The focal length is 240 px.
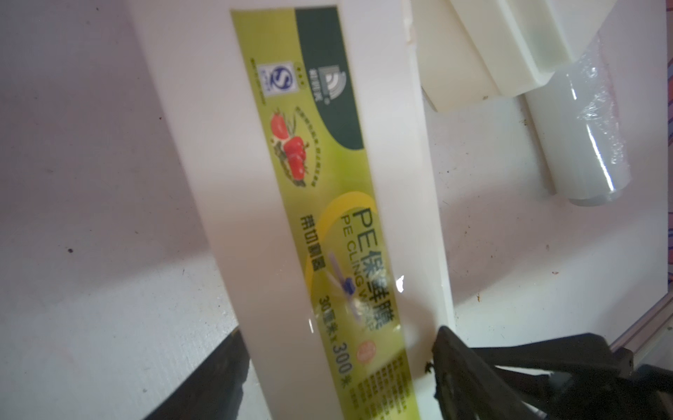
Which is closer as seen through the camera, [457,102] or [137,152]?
[137,152]

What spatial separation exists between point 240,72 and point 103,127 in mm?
110

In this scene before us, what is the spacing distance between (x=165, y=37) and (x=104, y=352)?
0.517ft

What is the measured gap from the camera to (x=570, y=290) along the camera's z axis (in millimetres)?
286

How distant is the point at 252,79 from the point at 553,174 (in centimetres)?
30.9

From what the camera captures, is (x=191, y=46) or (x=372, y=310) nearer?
(x=191, y=46)

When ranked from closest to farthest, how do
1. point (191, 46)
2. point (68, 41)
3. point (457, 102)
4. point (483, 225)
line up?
point (191, 46) < point (68, 41) < point (457, 102) < point (483, 225)

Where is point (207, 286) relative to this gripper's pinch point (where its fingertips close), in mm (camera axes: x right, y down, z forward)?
(-79, -4, 48)

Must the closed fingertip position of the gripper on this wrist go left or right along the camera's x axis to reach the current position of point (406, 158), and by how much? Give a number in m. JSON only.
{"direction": "right", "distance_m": 0.024}

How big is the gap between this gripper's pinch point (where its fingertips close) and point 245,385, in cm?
10.7

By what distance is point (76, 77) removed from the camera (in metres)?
0.12

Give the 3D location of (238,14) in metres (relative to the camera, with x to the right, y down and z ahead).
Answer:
(-0.026, -0.047, 0.061)

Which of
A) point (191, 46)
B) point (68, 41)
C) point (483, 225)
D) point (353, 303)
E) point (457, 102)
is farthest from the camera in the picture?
point (483, 225)

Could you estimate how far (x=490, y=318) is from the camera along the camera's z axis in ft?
0.78

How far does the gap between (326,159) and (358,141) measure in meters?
0.01

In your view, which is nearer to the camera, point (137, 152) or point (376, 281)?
point (376, 281)

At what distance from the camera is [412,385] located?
0.312 feet

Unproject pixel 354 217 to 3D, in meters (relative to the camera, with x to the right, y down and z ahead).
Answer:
(0.006, 0.004, 0.080)

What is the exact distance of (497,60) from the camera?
13.1 cm

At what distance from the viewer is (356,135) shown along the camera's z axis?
74 mm

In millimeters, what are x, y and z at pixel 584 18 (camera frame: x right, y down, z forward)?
(123, -88, 117)

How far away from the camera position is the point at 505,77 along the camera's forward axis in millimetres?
135

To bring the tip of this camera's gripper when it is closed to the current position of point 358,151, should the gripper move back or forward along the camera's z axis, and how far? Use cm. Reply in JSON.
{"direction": "back", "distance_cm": 2.0}

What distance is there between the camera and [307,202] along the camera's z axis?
7.4 centimetres

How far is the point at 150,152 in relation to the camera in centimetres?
12.8

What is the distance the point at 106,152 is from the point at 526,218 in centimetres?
34.3

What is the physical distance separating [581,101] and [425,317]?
0.783ft
